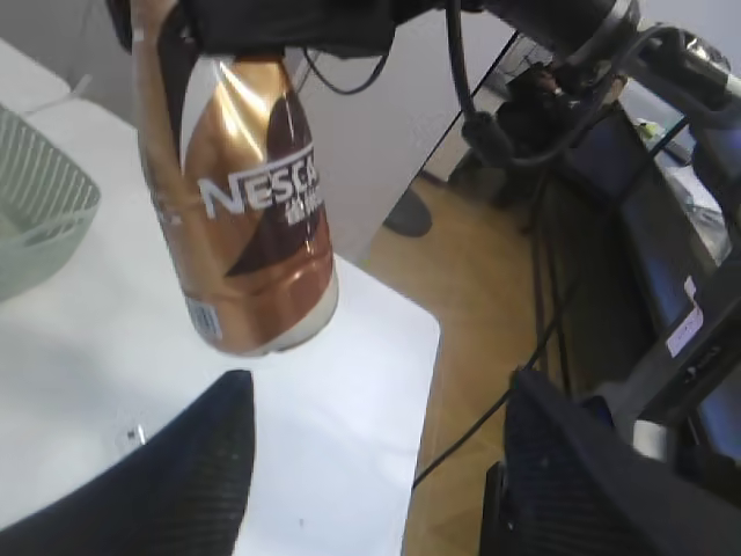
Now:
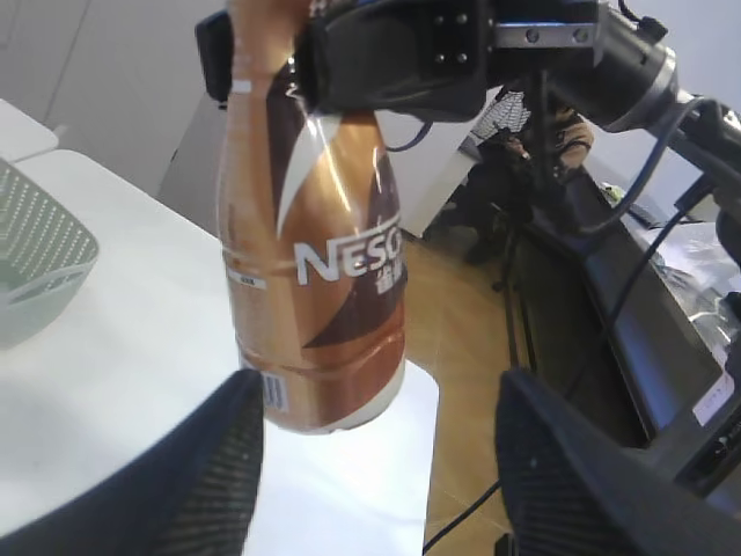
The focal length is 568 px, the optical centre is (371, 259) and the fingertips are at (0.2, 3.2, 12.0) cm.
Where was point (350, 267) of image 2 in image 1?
[254, 199]
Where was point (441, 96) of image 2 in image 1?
[351, 31]
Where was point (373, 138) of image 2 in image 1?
[274, 76]
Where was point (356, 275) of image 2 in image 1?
[261, 207]
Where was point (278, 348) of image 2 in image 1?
[204, 278]
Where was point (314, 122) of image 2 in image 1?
[204, 64]
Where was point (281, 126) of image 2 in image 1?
[177, 71]
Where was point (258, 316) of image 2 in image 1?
[183, 251]
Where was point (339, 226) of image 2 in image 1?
[238, 161]
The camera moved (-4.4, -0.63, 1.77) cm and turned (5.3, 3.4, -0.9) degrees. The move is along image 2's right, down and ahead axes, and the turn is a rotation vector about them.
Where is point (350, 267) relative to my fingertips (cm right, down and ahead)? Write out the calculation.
In image 1: (254, 199)
Lens distortion: small
Corrected for the turn = (254, 199) rotated by (-5.3, -3.4, 0.9) degrees = (220, 249)
Shift in x = 220 − 350 = -130 px
Pixels from centre = 220 − 371 = -151 px
Depth = (focal length × move right − pixels from centre × move ahead) / shift = (568 × (-4.4) − (-151) × 1.77) / (-130) = (-2499.2 − (-267.27)) / (-130) = -2231.93 / (-130) = 17.2 cm
Right of the camera = (x − centre x) × depth / focal length = (350 − 371) × 17.2 / 568 = -0.6 cm
Down from the camera = (y − centre y) × depth / focal length = (267 − 259) × 17.2 / 568 = 0.2 cm
Offset = (right, down, depth) − fingertips = (-0.6, 0.2, 17.2) − (0.2, 3.2, 12.0) = (-0.8, -3.0, 5.2) cm
Between the fingers? no
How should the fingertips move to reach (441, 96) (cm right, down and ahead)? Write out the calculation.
In image 1: (351, 31)
Lens distortion: small
Corrected for the turn = (351, 31) rotated by (-5.3, -3.4, 0.9) degrees = (321, 89)
Shift in x = 321 − 441 = -120 px
Pixels from centre = 321 − 371 = -50 px
Depth = (focal length × move right − pixels from centre × move ahead) / shift = (568 × (-4.4) − (-50) × 1.77) / (-120) = (-2499.2 − (-88.5)) / (-120) = -2410.7 / (-120) = 20.1 cm
Right of the camera = (x − centre x) × depth / focal length = (441 − 371) × 20.1 / 568 = 2.5 cm
Down from the camera = (y − centre y) × depth / focal length = (96 − 259) × 20.1 / 568 = -5.8 cm
Offset = (right, down, depth) − fingertips = (2.5, -5.8, 20.1) − (0.2, 3.2, 12.0) = (2.3, -9.0, 8.1) cm
Between the fingers? no
